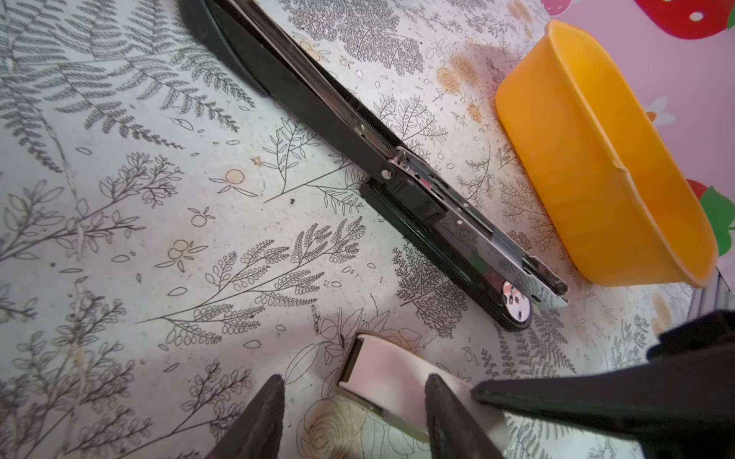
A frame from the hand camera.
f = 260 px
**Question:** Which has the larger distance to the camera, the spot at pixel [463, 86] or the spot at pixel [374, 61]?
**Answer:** The spot at pixel [463, 86]

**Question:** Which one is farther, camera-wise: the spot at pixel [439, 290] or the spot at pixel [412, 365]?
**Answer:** The spot at pixel [439, 290]

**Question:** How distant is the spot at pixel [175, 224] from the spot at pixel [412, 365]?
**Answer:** 11.7 cm

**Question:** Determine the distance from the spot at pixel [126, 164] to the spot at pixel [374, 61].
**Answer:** 18.4 cm

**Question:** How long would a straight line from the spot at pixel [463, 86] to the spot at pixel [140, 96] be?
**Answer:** 26.5 cm

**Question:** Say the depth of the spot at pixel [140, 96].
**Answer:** 12.4 cm

